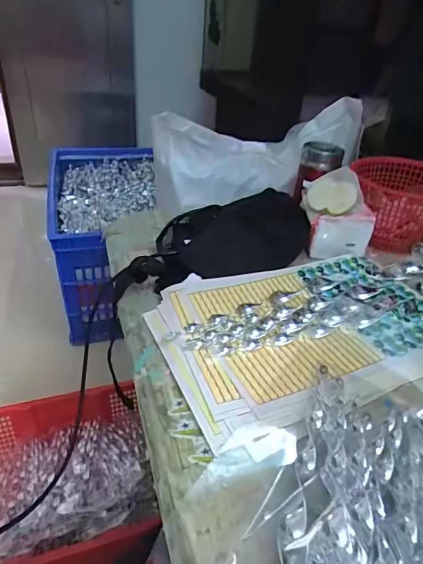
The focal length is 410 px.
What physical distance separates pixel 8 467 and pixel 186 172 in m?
0.78

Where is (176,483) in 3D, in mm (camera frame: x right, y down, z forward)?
(-30, 173, 357)

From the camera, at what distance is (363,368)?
1.542 feet

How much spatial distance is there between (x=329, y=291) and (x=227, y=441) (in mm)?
290

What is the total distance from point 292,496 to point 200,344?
0.19 m

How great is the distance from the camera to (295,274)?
617mm

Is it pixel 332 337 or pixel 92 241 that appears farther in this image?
pixel 92 241

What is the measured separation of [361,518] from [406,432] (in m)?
0.14

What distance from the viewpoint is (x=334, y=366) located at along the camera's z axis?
468 millimetres

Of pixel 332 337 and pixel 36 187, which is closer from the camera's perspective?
pixel 332 337

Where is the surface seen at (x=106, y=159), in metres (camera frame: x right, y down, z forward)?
(-0.457, -0.534, 1.800)

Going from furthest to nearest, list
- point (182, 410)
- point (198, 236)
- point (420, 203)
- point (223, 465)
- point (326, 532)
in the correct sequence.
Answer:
point (420, 203) > point (198, 236) > point (182, 410) > point (223, 465) > point (326, 532)

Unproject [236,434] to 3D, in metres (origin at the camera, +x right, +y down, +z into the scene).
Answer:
(0.024, 0.144, 0.390)

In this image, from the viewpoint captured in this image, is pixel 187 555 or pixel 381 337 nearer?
pixel 187 555

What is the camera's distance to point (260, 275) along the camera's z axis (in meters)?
0.61

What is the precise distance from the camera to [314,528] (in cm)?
29.0

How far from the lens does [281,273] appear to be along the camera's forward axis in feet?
2.04

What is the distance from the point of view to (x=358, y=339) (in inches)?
20.21

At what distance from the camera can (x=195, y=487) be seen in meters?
0.35

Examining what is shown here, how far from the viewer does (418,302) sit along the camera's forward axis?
0.58 metres

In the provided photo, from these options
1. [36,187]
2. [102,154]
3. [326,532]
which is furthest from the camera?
[36,187]

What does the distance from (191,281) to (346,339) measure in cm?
21.9

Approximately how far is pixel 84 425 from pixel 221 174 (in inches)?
25.86
